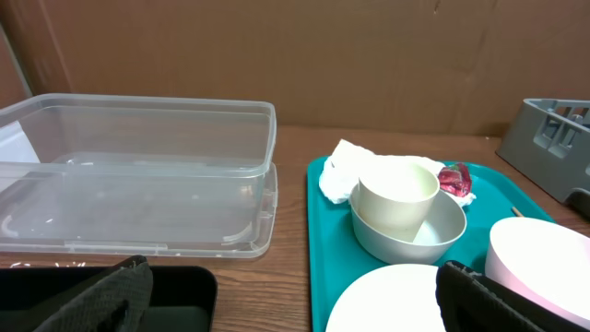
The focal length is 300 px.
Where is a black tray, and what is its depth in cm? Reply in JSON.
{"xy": [181, 309], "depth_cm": 25.0}
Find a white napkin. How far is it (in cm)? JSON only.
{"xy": [347, 160], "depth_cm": 44.2}
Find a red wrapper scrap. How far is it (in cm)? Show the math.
Location: (454, 176)
Endpoints: (450, 166), (459, 196)
Span in pixels = sqrt((459 - 450)^2 + (196 - 166)^2) = 31 px
True span: about 4.2 cm
Depth = focal length * true span / span in pixels = 300 * 4.2 / 31 = 40.6 cm
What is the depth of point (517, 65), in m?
0.553
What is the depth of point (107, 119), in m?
0.413
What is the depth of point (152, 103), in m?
0.401
